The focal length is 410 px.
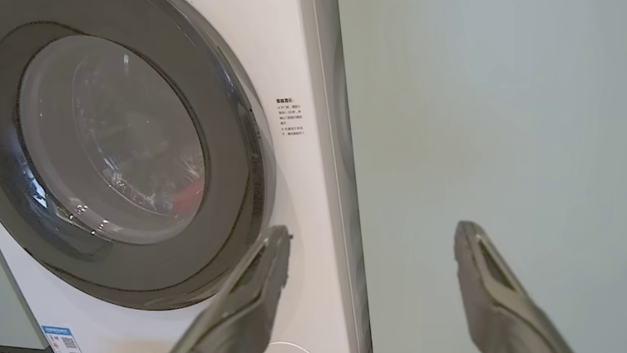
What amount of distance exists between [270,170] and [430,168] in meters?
0.209

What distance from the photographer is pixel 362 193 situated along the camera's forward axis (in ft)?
1.756

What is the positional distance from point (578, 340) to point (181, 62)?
0.668 meters

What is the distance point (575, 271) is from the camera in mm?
506

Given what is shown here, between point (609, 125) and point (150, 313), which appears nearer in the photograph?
point (609, 125)

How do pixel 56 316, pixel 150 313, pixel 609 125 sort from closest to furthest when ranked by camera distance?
pixel 609 125 < pixel 150 313 < pixel 56 316

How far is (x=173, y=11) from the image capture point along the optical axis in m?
0.479

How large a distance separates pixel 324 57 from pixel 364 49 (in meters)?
0.050

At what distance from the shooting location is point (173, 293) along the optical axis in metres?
0.633

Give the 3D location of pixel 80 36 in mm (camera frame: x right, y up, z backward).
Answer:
(-305, 184, -563)

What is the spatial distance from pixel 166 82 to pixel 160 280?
0.293 meters

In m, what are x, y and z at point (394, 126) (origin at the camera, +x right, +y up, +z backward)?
(0.100, 0.060, -0.491)

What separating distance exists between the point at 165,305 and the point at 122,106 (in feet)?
0.990

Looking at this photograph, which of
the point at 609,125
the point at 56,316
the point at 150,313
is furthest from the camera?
the point at 56,316

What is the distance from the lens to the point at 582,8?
39.3 cm

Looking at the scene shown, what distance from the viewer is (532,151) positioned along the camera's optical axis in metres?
0.461

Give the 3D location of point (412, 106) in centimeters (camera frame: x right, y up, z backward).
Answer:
(11.9, 8.4, -47.6)

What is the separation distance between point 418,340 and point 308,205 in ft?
0.911

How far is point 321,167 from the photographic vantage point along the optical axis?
20.86 inches

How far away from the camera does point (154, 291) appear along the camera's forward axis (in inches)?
25.47

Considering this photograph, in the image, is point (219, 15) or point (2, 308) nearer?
point (219, 15)

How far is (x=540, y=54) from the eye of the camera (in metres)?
0.420

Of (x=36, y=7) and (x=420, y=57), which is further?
(x=36, y=7)
